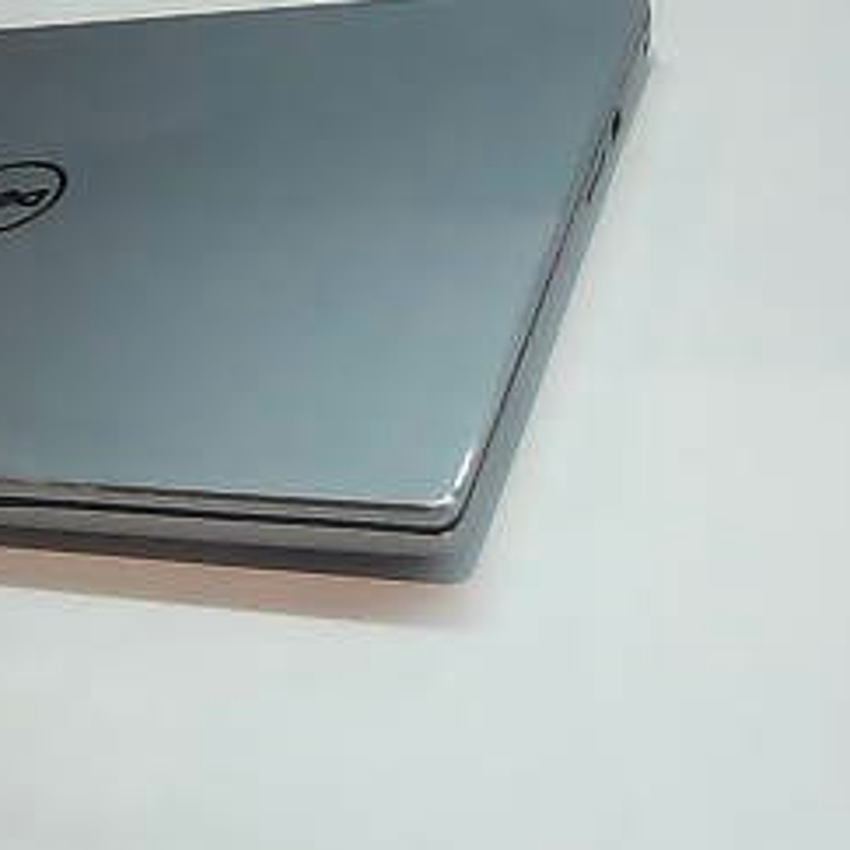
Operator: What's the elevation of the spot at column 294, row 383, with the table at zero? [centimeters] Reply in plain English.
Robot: Relative to the table, the height of the spot at column 294, row 383 is 2.0 centimeters.
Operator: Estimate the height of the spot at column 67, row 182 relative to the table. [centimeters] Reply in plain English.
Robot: Measured up from the table, the spot at column 67, row 182 is at 2.0 centimeters.
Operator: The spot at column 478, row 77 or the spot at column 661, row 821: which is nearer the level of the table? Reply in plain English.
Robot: The one that's lower is the spot at column 661, row 821.
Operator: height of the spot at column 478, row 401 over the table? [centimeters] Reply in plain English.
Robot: The spot at column 478, row 401 is 1.9 centimeters above the table.
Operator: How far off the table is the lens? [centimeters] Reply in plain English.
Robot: The lens's height over the table is 21.2 centimeters.
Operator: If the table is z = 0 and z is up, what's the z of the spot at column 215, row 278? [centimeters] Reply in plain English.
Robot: Relative to the table, the height of the spot at column 215, row 278 is 2.0 centimeters.
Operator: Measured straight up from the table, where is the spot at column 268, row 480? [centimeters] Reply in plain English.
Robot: Relative to the table, the height of the spot at column 268, row 480 is 1.9 centimeters.
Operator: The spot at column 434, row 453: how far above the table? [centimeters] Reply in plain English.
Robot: Relative to the table, the height of the spot at column 434, row 453 is 1.9 centimeters.
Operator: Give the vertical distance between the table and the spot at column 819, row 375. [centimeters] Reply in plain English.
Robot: Relative to the table, the height of the spot at column 819, row 375 is 0.0 centimeters.
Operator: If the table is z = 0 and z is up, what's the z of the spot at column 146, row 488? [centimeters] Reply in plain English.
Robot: Measured up from the table, the spot at column 146, row 488 is at 1.9 centimeters.
